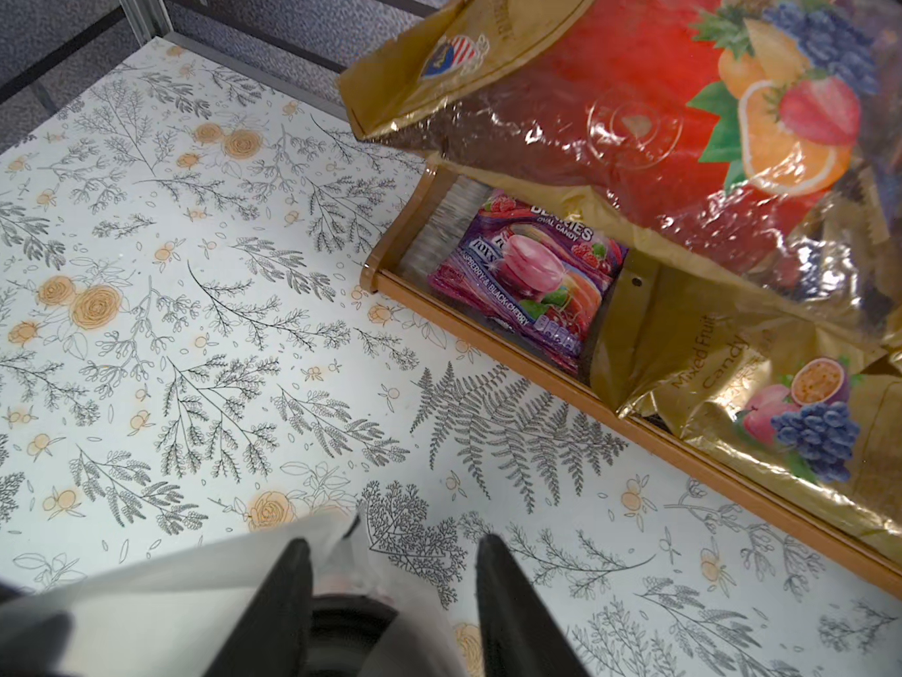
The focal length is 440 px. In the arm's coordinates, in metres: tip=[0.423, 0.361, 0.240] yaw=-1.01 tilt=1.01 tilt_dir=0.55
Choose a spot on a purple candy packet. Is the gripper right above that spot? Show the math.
Purple candy packet: at (523, 267)
Where the gripper would land: (384, 587)
Offset right in the picture ≈ 0.105 m
Offset up in the picture ≈ 0.203 m
Picture right, in the arm's axes = (cos(yaw), sin(yaw)) = (cos(-1.01), sin(-1.01)) = (0.532, -0.847)
Picture up, in the arm's axes = (-sin(yaw), cos(yaw)) = (0.847, 0.532)
Move = offset right × picture right + offset up × picture up = 0.105 × (0.532, -0.847) + 0.203 × (0.847, 0.532) = (0.228, 0.019) m
New position = tip + move = (0.423, 0.361) + (0.228, 0.019) = (0.651, 0.380) m
Distance to move = √(0.228² + 0.019²) = 0.229 m
Lined up (within 0.02 m)? 0.229 ≥ 0.02, so no
